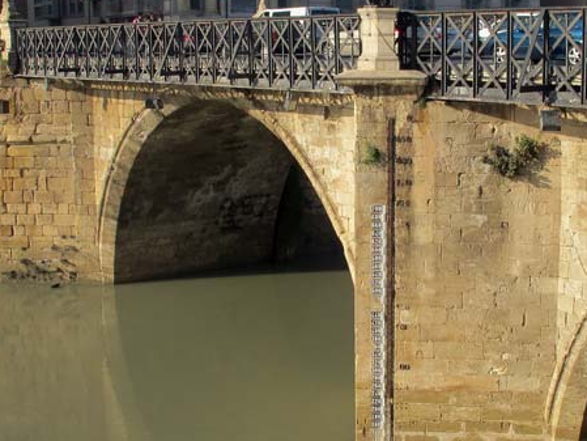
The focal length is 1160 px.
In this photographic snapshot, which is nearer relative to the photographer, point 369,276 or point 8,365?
point 369,276

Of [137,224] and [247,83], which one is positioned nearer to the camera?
[247,83]

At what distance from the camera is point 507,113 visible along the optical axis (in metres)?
13.4

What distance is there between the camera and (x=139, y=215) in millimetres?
25374

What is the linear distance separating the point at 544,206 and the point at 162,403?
7.54 meters

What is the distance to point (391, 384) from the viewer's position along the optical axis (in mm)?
14333

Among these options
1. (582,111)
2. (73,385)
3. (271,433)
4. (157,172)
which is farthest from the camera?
(157,172)

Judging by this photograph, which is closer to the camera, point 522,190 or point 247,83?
point 522,190

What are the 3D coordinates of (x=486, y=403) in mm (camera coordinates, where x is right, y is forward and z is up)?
(2351, 14021, -2224)

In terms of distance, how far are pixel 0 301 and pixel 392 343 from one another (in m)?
12.5

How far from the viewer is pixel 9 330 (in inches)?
887

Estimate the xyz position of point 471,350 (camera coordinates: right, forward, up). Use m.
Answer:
(2.15, 13.97, -1.57)

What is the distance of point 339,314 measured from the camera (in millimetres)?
22685

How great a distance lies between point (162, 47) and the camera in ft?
67.3

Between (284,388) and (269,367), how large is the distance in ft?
4.01

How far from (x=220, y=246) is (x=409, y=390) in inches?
531

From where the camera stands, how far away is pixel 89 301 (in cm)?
2446

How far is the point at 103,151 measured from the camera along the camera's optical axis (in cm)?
2494

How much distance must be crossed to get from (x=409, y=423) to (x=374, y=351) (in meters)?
0.99

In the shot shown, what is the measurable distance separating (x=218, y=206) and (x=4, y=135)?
5.01 meters

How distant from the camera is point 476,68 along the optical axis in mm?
13059

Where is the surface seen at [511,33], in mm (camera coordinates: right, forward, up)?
(2340, 12442, 2002)

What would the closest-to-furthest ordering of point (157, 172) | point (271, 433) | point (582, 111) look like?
point (582, 111)
point (271, 433)
point (157, 172)
